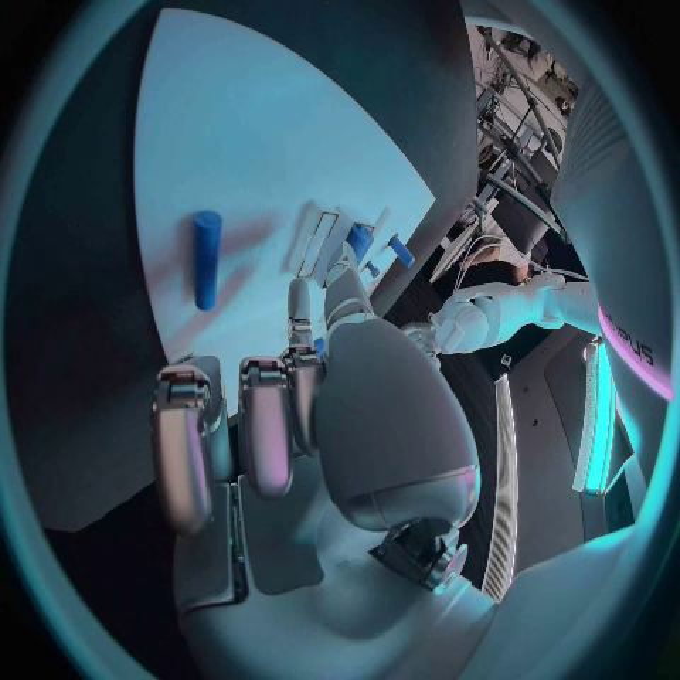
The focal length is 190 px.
sensor-to-pixel (313, 189) distance (millimeters):
121
nearer item, pixel (216, 306) vs pixel (444, 169):
pixel (216, 306)
pixel (373, 293)–pixel (425, 285) distance (millimeters):
1866
